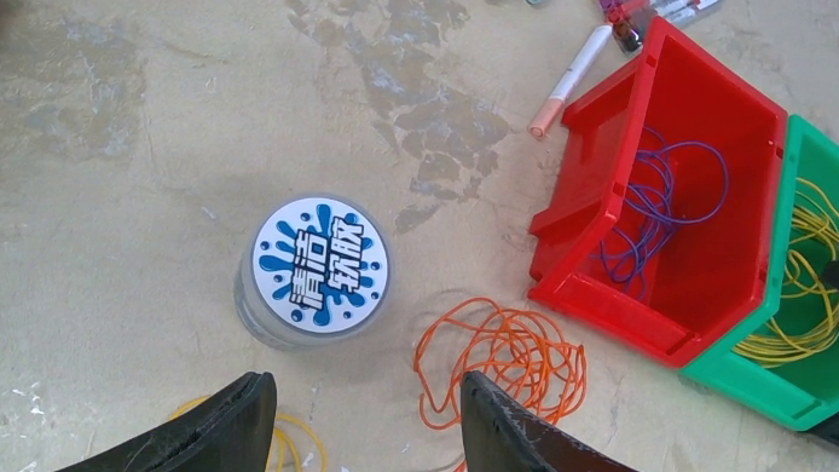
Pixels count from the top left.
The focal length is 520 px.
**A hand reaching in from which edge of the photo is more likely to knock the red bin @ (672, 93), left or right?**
Right.

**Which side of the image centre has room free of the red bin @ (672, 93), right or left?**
Left.

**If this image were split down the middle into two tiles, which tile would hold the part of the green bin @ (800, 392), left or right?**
Right.

